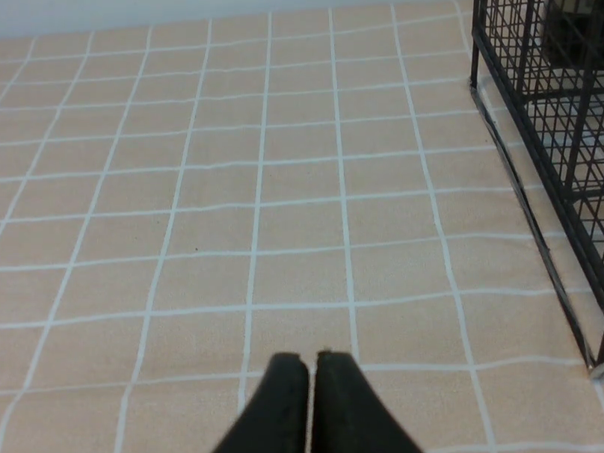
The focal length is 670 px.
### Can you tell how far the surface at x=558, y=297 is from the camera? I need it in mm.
Approx. 308mm.

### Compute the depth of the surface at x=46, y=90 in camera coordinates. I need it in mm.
Approx. 479mm.

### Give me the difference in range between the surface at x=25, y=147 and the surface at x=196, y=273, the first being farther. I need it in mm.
Approx. 94mm.

